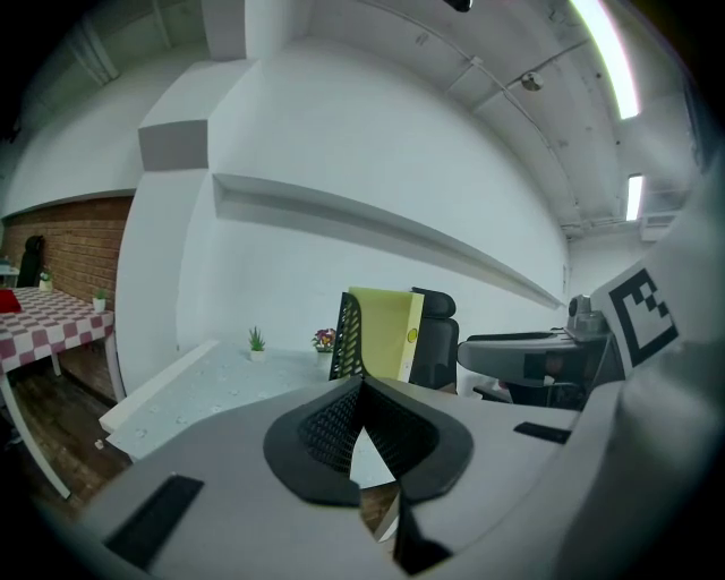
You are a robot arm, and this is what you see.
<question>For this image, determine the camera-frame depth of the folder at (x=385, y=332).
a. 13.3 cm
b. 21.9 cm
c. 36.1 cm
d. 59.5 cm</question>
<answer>c.</answer>
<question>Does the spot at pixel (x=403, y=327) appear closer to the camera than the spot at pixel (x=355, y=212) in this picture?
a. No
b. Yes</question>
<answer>b.</answer>
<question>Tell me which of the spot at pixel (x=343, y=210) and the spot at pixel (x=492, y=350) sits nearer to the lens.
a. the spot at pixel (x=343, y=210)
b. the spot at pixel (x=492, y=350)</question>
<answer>b.</answer>
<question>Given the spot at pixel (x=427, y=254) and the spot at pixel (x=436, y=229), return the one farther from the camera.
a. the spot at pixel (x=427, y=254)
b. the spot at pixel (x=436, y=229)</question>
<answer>a.</answer>
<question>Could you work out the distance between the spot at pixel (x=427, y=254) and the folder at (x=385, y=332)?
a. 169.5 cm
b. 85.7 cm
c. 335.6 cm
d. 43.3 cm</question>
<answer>b.</answer>
